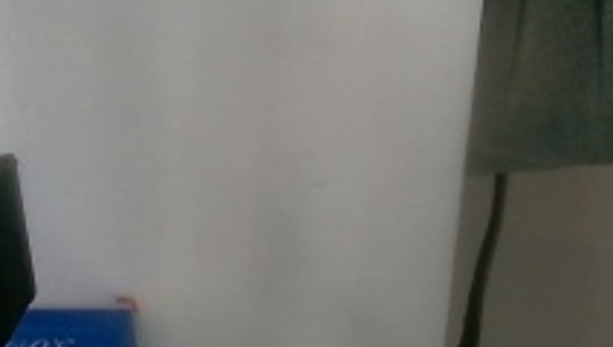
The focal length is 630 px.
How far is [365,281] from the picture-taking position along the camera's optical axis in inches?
11.06

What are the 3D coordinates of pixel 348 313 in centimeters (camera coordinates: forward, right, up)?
(28.7, 1.9, -6.3)

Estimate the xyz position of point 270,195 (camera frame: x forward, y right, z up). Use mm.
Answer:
(263, -15, -9)

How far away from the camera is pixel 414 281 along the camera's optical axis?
282 millimetres

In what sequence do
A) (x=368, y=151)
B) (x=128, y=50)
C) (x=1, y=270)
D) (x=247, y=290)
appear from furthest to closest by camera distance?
1. (x=247, y=290)
2. (x=368, y=151)
3. (x=128, y=50)
4. (x=1, y=270)

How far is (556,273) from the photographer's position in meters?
1.027

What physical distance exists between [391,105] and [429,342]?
0.116 metres

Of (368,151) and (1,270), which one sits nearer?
(1,270)

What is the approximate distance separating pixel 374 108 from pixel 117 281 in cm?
13.4

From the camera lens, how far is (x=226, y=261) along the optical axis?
0.273m

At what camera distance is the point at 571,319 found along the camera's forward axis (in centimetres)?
106.4

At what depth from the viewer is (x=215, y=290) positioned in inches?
10.94

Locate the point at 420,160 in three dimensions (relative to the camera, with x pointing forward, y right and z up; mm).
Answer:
(262, 47, 5)

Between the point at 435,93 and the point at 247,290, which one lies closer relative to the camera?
the point at 435,93

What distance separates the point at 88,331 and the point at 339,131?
135mm

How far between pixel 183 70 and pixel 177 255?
3.20 inches

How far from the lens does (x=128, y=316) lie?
276mm

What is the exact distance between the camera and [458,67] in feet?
0.816

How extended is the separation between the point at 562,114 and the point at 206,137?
27.4 centimetres

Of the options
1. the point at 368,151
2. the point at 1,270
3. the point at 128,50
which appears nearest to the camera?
the point at 1,270

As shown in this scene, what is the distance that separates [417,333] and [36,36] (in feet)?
0.681

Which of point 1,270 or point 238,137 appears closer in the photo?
point 1,270

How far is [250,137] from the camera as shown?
0.253m
